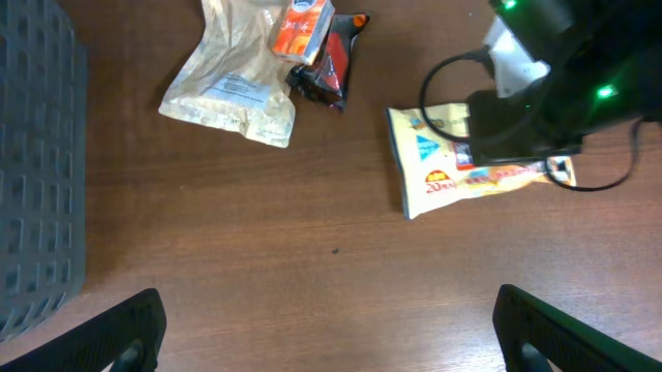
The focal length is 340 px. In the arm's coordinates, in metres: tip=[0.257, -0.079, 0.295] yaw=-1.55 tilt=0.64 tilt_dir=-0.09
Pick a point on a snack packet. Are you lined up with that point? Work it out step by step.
Snack packet: pixel (442, 179)
Where the gripper would land if it went straight down: (310, 260)
Gap right in the image ≈ 0.151 m
Gap up in the image ≈ 0.095 m
Image right, in the arm's axes = (cos(yaw), sin(yaw)) = (cos(-1.55), sin(-1.55)) = (0.021, -1.000)
Image up, in the arm's axes = (-sin(yaw), cos(yaw)) = (1.000, 0.021)
Move = gap right × image right + gap up × image up = 0.151 × (0.021, -1.000) + 0.095 × (1.000, 0.021) = (0.098, -0.149) m
Goal = tip + move = (0.257, -0.079) + (0.098, -0.149) = (0.355, -0.228) m
Distance to move = √(0.098² + (-0.149)²) = 0.178 m
Lined up (within 0.02 m)? 0.178 ≥ 0.02, so no
